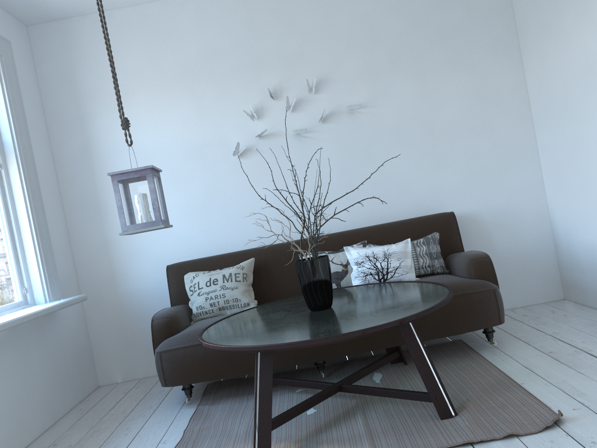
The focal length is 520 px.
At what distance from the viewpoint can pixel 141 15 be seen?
393cm

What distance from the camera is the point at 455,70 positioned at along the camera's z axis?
3931 millimetres

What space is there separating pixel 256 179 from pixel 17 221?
1.66 metres

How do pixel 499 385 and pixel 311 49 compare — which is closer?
pixel 499 385

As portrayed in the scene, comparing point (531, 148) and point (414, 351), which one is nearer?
point (414, 351)

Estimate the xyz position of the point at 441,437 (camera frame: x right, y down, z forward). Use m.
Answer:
(0.58, 0.82, 2.09)

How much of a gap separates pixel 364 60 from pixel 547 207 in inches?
70.6

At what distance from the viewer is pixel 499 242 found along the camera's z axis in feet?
13.0

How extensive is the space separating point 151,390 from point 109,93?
7.31ft

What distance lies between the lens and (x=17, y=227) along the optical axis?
3.34 meters

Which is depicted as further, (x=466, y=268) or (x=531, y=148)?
(x=531, y=148)

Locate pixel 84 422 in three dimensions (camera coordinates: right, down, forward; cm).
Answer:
(-132, 116, 319)

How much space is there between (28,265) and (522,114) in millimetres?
3684

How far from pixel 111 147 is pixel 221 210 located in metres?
0.96

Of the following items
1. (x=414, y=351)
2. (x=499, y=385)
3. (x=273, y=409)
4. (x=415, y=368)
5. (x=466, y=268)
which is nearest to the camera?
(x=414, y=351)

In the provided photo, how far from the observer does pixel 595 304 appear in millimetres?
3545

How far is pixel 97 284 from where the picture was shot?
3985 millimetres

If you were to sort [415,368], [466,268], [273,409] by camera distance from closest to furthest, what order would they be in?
[273,409]
[415,368]
[466,268]

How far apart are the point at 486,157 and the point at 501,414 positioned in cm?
229

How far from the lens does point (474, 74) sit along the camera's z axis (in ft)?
12.9

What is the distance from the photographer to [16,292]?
10.7 feet

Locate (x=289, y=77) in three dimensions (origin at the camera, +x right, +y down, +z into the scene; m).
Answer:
(-0.07, -1.18, 3.94)

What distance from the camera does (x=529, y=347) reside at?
3.00m
